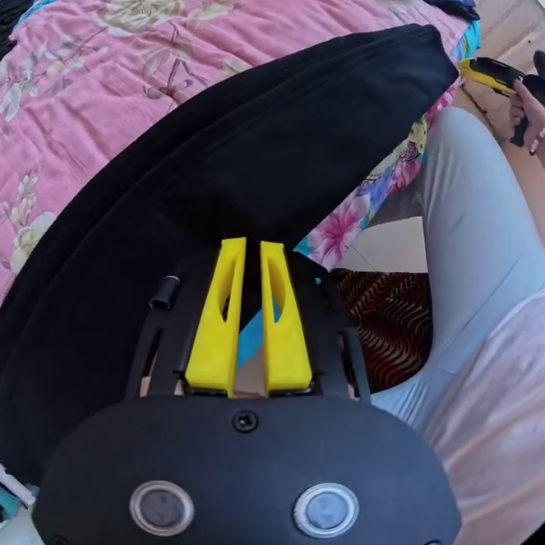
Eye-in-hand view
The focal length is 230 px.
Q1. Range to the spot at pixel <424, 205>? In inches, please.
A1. about 16.2 in

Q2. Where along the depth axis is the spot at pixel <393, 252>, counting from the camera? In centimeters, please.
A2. about 102.2 cm

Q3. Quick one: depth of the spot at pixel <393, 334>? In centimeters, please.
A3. about 48.9 cm

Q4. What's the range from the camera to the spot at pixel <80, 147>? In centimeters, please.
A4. about 23.1 cm

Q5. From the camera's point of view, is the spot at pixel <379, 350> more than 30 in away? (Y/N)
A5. N

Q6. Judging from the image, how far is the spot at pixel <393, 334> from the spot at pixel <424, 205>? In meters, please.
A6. about 0.288 m

